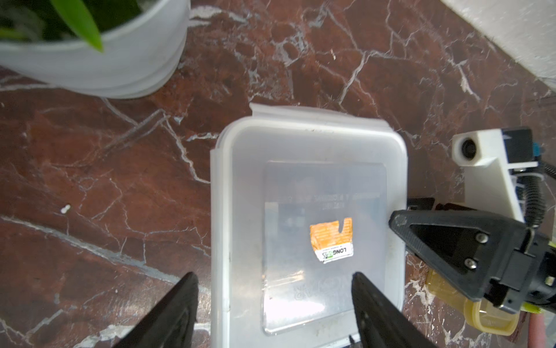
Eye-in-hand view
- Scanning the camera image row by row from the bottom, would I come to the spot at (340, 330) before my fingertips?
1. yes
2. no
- 1
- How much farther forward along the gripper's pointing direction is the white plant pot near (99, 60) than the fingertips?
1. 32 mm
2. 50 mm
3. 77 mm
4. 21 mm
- 1
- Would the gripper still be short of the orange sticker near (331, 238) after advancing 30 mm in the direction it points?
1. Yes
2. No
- 1
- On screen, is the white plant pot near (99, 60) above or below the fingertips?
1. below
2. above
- 2
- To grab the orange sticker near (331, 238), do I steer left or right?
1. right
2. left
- 1
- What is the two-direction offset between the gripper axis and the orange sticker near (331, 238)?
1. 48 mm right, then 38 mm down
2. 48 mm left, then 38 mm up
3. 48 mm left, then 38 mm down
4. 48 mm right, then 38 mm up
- 1
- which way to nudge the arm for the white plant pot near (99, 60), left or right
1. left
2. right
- 1
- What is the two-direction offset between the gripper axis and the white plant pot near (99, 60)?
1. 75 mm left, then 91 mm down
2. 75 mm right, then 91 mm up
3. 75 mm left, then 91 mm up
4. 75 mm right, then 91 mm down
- 3
